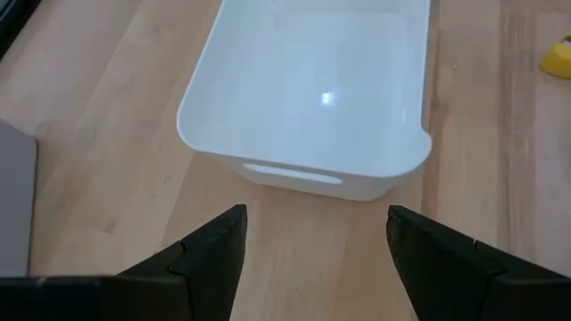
Suppose you drive the end effector forward by 10 inches. Would you still come up short of the white bin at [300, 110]?
=> no
